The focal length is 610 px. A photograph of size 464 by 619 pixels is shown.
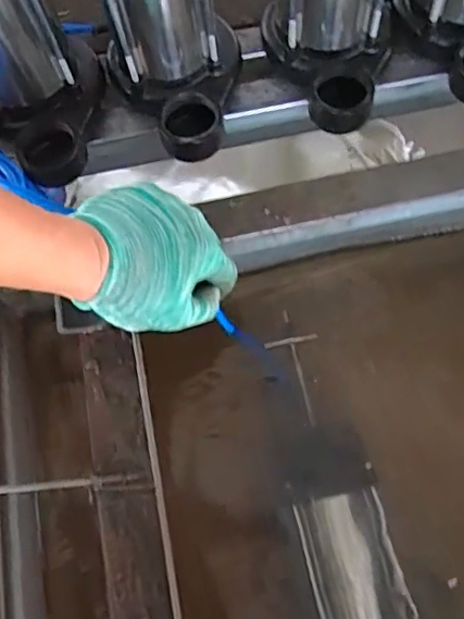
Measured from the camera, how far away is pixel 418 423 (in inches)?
23.92

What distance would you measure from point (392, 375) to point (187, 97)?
0.335 metres

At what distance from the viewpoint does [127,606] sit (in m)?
0.448

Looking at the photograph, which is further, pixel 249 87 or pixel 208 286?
pixel 249 87

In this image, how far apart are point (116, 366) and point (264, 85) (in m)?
0.289

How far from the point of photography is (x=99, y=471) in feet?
1.523

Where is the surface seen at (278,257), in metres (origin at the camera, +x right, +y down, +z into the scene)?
(0.044, -0.051, 0.582)

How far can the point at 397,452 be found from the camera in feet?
1.981

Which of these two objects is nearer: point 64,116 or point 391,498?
point 64,116

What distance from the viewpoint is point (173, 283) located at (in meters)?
0.435

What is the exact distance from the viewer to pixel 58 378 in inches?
22.48

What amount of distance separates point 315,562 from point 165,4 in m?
0.476

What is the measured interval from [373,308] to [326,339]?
2.24 inches

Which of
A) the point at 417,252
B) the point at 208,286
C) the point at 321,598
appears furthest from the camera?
the point at 417,252

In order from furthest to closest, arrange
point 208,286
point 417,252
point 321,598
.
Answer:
1. point 417,252
2. point 321,598
3. point 208,286

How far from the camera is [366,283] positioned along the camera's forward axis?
623 mm

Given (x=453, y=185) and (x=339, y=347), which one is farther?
(x=339, y=347)

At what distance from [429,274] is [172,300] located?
0.303m

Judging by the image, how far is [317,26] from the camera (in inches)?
20.10

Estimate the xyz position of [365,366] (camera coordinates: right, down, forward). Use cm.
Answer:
(13.3, 5.3, 62.5)

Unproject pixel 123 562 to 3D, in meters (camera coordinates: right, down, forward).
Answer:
(-0.075, 0.171, 0.451)

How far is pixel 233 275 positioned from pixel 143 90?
0.194 metres

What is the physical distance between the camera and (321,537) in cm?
55.7
